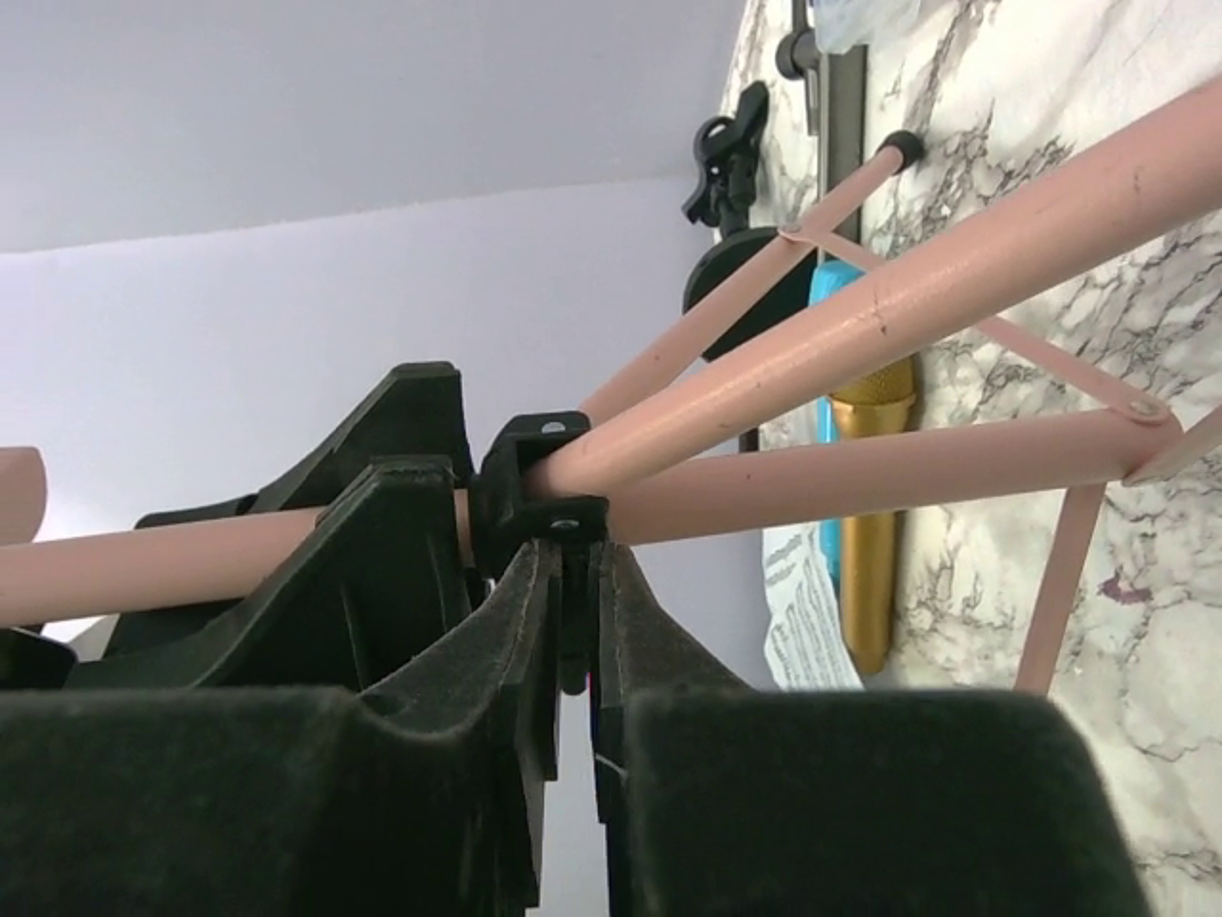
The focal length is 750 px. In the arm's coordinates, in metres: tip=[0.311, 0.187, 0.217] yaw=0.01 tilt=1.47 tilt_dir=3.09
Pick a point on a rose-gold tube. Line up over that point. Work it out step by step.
Rose-gold tube: at (1152, 176)
Where the gripper would land: (591, 561)
Offset right in the picture ≈ 0.013 m
Offset up in the picture ≈ 0.081 m
Picture right, in the arm's axes = (cos(yaw), sin(yaw)) = (cos(0.01), sin(0.01)) = (1.000, 0.010)
Picture up, in the arm's axes = (-sin(yaw), cos(yaw)) = (-0.010, 1.000)
Move = offset right · picture right + offset up · picture up = 0.013 · (1.000, 0.010) + 0.081 · (-0.010, 1.000) = (0.012, 0.081) m
Target = tip + move = (0.311, 0.187) + (0.012, 0.081) = (0.323, 0.268) m
Length of the move = √(0.012² + 0.081²) = 0.082 m
Lined up before the move (within 0.02 m)? 0.082 ≥ 0.02, so no
